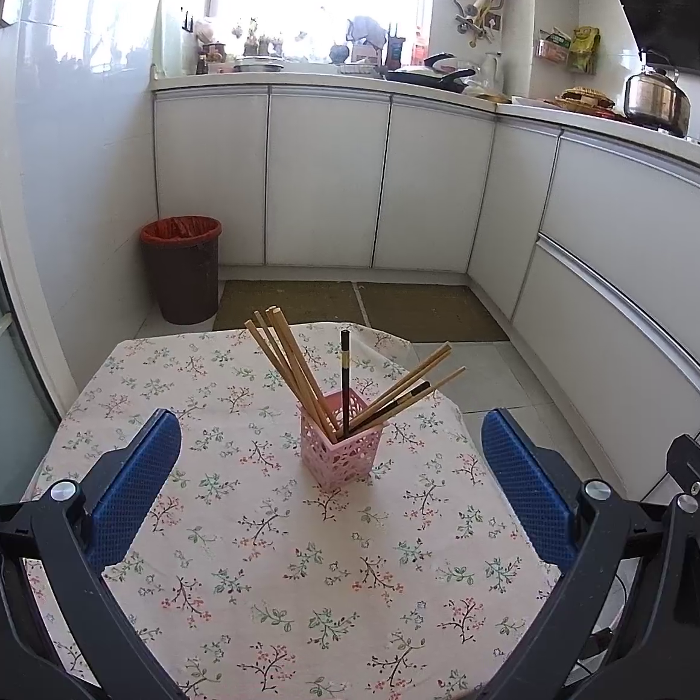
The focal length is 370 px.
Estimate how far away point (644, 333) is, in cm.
56.4
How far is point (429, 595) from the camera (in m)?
0.294
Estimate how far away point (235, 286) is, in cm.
134.5
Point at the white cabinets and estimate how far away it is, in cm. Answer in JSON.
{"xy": [327, 181], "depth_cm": 119.9}
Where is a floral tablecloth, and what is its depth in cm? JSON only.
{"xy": [273, 568], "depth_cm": 31.8}
